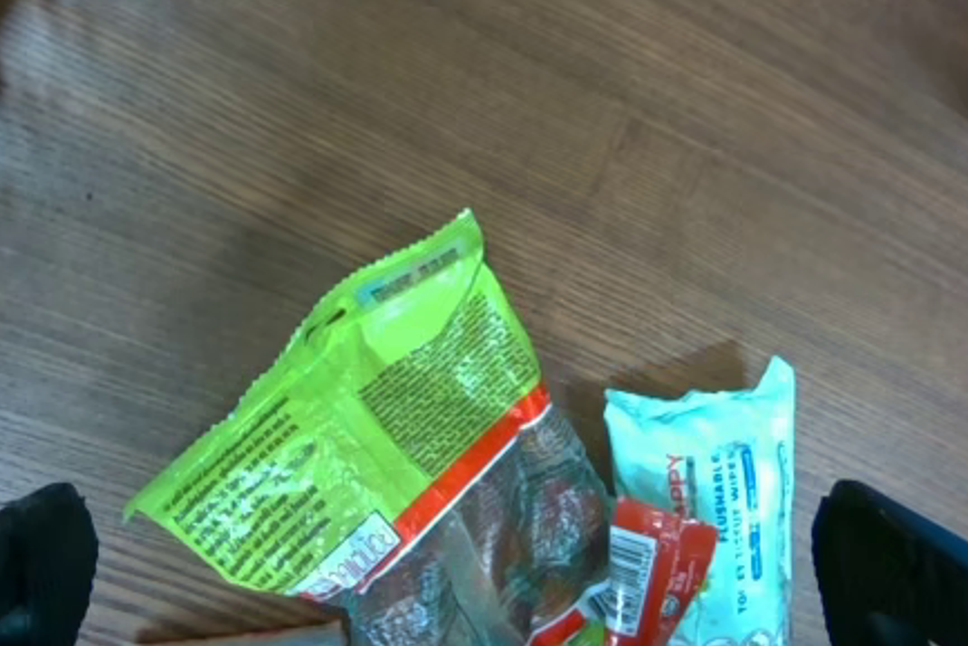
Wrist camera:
Q1. Determine the axial distance between the fingertips and the barcode located at (631, 546). Give it in cm. Answer in a sentence.
A1. The barcode located at (631, 546) lies ahead of the gripper tips, along the gripper axis, by 10.9 cm.

Q2. fingertips—the packet located at (703, 445) distance in cm? Answer in a sentence.
A2. The gap from the gripper tips to the packet located at (703, 445) is around 19.7 cm.

Q3. I need to line up with the barcode located at (631, 546). How far sideways in cm? Answer in a sentence.
A3. Lining my fingers up with the barcode located at (631, 546) takes a sideways move of 5.9 cm right.

